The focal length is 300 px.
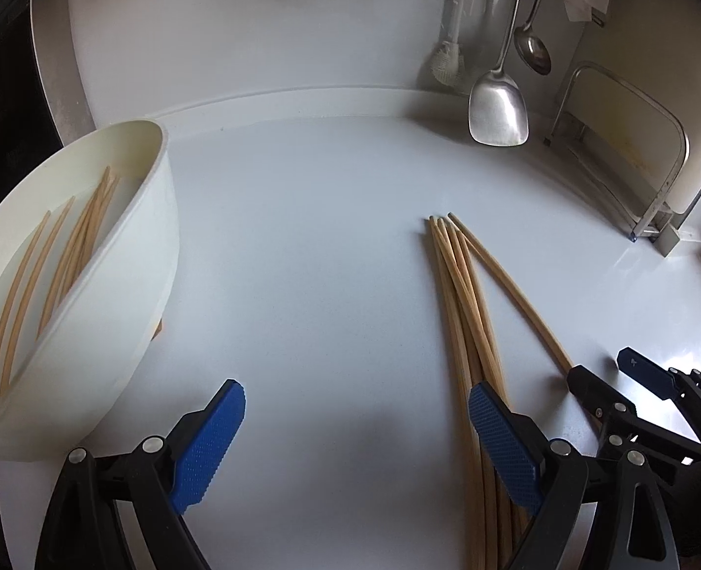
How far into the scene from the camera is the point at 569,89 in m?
0.280

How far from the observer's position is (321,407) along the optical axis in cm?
13.7

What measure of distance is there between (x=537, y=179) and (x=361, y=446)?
330 mm

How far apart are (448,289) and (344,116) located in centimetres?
27.9

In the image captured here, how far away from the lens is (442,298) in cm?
17.9

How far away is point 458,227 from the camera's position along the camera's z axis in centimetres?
21.8

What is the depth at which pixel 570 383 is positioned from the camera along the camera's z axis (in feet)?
0.453

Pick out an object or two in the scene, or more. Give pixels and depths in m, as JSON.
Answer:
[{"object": "white bowl", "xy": [126, 286], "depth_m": 0.108}]

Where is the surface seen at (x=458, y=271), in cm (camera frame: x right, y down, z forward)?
(6.8, -0.9, 18.2)

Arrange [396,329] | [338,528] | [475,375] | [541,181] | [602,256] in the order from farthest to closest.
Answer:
[541,181], [602,256], [396,329], [475,375], [338,528]

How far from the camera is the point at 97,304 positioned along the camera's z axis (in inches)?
3.51

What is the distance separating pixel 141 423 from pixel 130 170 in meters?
0.221

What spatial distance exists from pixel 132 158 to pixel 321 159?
18.0 cm

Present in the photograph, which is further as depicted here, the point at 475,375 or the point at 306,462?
the point at 475,375

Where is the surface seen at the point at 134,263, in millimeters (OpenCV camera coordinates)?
(-97, -11, 111)

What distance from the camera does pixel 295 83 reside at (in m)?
0.308

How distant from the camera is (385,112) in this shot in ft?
1.129
